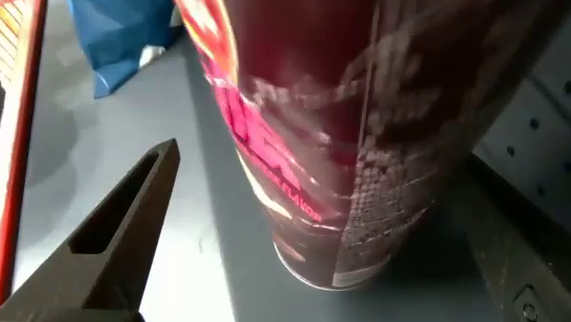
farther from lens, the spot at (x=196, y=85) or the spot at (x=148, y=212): spot at (x=196, y=85)
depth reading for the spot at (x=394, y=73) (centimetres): 4
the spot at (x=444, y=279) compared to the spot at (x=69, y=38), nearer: spot at (x=444, y=279)
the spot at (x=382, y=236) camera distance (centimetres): 10
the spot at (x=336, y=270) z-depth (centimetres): 12
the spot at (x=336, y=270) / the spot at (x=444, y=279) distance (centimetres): 9
